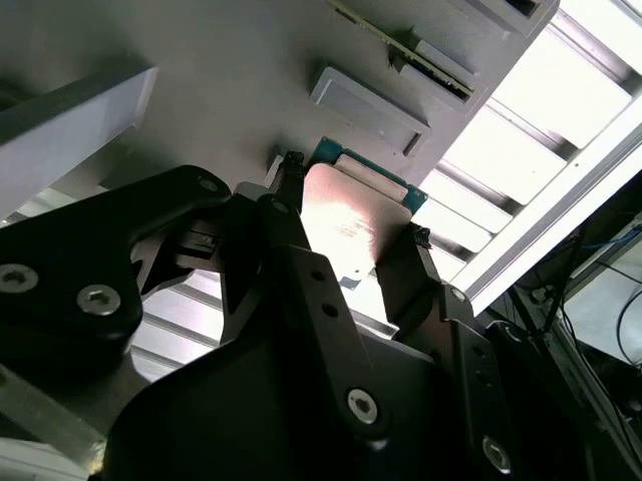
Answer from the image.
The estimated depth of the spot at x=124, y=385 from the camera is 6.3 centimetres.
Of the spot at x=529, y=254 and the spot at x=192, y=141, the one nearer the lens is the spot at x=192, y=141.
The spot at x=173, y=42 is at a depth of 17.8 centimetres.
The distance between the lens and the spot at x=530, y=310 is 112.0 centimetres.
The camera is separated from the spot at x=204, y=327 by 29.1 centimetres.
